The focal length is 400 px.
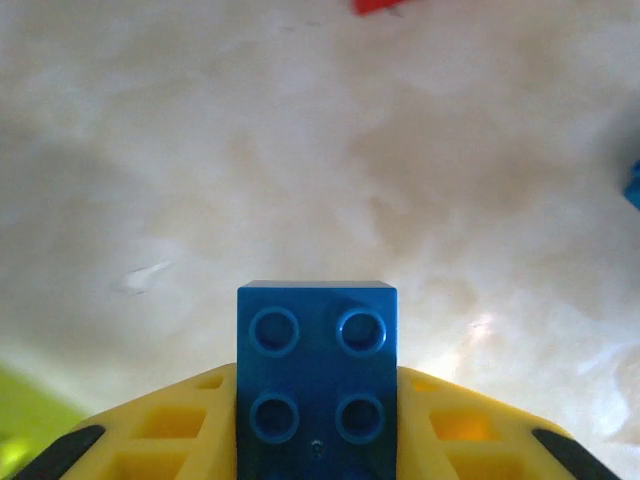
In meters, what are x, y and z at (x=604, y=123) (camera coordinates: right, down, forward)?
(0.093, -0.038, 0.124)

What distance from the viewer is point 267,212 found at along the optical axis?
0.392 ft

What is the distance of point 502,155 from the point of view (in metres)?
0.123

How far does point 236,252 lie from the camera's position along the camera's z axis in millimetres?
119

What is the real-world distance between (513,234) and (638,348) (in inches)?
2.12

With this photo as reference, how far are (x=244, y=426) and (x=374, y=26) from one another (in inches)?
4.63

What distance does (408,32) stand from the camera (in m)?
0.122

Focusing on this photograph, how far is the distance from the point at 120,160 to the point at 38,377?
69mm

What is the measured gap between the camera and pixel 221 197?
119mm

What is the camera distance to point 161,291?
0.117m

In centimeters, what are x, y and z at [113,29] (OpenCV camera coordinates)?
(-6.1, -6.5, 11.9)

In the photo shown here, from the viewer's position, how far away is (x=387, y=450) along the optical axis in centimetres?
7.6

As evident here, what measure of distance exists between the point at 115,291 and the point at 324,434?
77 millimetres

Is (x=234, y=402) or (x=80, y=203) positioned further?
(x=80, y=203)

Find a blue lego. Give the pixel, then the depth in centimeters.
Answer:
(317, 384), 7.6 centimeters

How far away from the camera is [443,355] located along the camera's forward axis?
0.395 ft

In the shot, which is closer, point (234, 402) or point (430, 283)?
point (234, 402)
